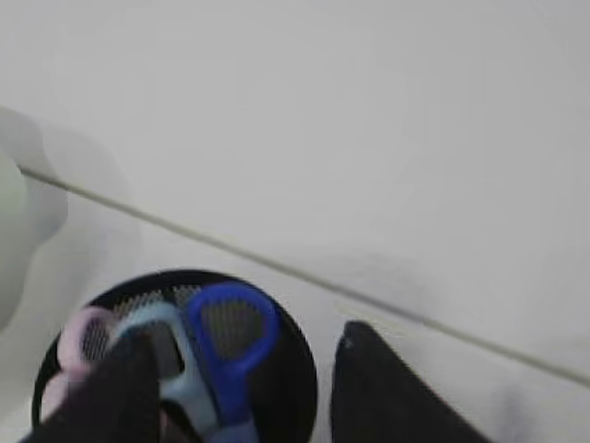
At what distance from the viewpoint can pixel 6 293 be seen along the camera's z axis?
332 mm

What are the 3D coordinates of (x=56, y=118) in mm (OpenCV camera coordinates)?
(-146, -63, 408)

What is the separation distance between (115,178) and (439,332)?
7.57 inches

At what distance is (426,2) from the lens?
0.487m

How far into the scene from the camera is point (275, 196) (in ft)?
1.228

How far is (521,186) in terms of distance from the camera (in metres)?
0.382

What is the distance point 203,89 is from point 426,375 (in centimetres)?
22.4

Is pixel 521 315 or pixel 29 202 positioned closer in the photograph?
pixel 521 315

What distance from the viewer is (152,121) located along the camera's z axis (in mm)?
408

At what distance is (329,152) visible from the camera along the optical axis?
1.297 feet

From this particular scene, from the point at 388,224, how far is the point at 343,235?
0.98 inches

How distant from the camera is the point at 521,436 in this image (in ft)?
0.955

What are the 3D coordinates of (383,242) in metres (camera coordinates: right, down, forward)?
(0.046, 0.011, 0.357)

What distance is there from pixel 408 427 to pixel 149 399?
0.136 ft

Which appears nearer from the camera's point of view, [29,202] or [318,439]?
[318,439]

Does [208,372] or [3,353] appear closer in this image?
[208,372]

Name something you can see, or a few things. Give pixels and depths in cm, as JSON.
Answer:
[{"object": "scissors", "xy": [220, 371], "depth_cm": 19.9}]

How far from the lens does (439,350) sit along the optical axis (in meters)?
0.318
